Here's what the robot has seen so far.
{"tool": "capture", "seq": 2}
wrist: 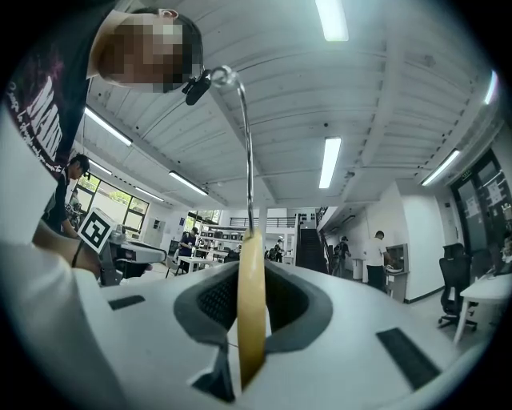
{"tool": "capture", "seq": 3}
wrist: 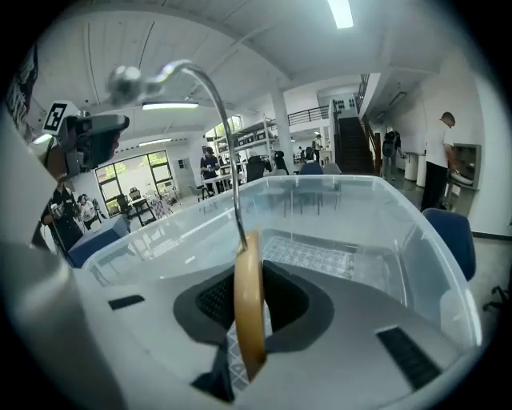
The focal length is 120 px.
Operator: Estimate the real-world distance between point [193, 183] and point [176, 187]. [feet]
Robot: 2.9 feet.
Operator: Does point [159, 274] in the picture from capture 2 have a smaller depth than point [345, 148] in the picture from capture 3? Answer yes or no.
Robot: Yes.
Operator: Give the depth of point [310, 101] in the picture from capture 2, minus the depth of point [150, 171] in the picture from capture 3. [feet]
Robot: -10.7 feet.
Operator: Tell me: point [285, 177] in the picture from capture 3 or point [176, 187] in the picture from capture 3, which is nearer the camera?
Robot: Point [285, 177] in the picture from capture 3.
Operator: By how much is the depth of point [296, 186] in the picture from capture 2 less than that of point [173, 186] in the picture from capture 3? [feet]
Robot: 5.2 feet.
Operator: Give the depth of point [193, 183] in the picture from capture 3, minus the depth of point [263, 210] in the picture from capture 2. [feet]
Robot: 5.8 feet.
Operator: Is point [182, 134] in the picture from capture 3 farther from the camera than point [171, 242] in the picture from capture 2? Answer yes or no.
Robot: No.
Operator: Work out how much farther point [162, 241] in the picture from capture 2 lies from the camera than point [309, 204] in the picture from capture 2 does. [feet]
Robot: 4.3 feet.
